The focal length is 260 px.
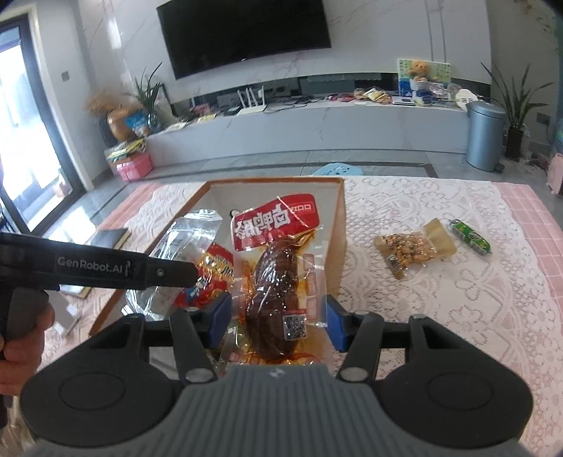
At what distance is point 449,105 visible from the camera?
1.267 m

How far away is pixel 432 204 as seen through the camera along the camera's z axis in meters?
0.438

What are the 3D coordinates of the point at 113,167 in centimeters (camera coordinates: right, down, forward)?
(-163.1, -69.3, 219.4)

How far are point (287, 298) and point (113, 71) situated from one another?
279.7cm

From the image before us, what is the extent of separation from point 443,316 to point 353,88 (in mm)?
1825

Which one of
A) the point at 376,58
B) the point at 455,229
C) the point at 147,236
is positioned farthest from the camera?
the point at 376,58

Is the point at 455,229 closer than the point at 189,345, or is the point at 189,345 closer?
the point at 189,345

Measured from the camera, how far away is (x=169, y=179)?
6.032 feet

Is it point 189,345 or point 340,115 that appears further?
point 340,115

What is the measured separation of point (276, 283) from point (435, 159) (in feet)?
5.452

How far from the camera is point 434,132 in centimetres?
136.5

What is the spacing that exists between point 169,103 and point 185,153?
1.758 feet

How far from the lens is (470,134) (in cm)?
119.8

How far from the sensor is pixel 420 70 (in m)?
1.287

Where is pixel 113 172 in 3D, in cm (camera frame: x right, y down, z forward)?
(-171.3, -67.9, 230.7)

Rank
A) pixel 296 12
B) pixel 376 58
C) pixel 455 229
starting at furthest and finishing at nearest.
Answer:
pixel 376 58, pixel 296 12, pixel 455 229

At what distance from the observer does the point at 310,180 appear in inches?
13.57

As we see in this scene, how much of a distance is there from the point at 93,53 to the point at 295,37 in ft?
6.817

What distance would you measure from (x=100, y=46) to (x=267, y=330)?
2.967 m

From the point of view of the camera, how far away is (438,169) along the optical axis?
1.289 meters

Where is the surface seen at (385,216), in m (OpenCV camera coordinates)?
(0.190, -0.037, 0.436)

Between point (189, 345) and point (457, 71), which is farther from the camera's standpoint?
point (457, 71)

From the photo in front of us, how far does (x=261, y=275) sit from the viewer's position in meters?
0.145
